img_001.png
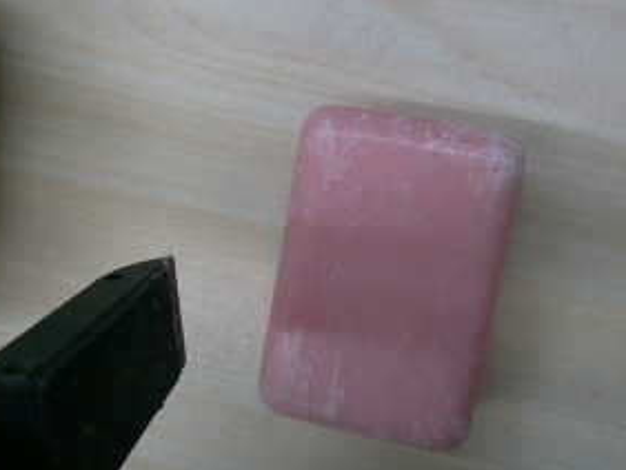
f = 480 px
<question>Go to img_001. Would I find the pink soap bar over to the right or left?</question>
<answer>right</answer>
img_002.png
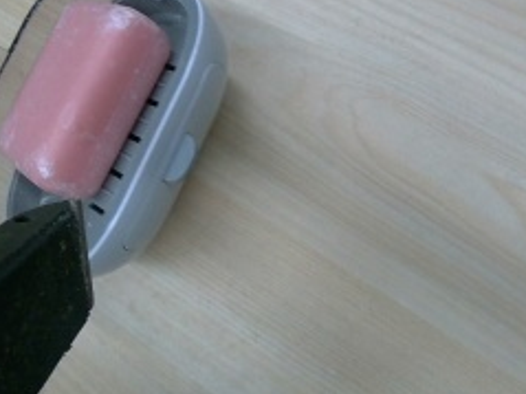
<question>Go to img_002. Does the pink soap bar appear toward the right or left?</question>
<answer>left</answer>
